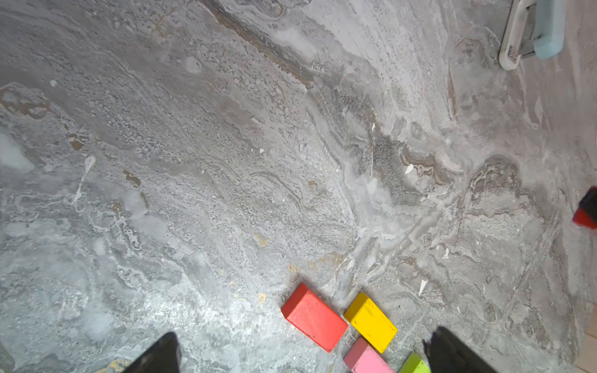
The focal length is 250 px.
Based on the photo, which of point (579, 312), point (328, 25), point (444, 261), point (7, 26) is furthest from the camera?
point (579, 312)

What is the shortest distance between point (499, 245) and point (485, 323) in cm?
10.6

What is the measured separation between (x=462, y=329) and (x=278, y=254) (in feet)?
0.939

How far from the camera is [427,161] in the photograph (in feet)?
0.887

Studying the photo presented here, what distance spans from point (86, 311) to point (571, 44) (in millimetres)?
628

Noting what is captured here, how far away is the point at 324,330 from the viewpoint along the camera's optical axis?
0.220 m

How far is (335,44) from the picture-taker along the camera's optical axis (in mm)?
216

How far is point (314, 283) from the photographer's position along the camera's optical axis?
9.01 inches

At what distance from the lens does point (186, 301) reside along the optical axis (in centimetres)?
18.7

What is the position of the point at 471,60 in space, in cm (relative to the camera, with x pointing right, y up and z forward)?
(19.4, 13.1, 28.3)

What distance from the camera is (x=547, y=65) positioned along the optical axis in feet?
1.133

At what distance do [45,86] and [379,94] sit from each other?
0.238m

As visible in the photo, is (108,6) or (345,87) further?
(345,87)

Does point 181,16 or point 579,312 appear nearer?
point 181,16

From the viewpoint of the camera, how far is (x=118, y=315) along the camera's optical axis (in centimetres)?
17.1

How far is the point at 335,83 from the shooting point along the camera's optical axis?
0.219 meters

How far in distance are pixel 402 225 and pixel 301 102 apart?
159mm

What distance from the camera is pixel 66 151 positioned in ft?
0.506

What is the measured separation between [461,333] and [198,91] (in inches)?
15.80

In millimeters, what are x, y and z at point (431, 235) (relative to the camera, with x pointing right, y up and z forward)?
(152, -53, 283)

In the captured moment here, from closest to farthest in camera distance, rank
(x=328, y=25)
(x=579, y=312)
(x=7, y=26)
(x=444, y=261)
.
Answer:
(x=7, y=26)
(x=328, y=25)
(x=444, y=261)
(x=579, y=312)

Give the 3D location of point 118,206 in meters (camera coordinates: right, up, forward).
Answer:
(-0.115, -0.013, 0.166)

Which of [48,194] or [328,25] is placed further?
[328,25]
